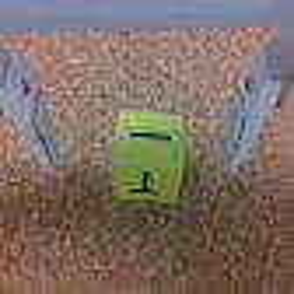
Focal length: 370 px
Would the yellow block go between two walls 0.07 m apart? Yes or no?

yes

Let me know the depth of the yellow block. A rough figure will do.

About 0.17 m.

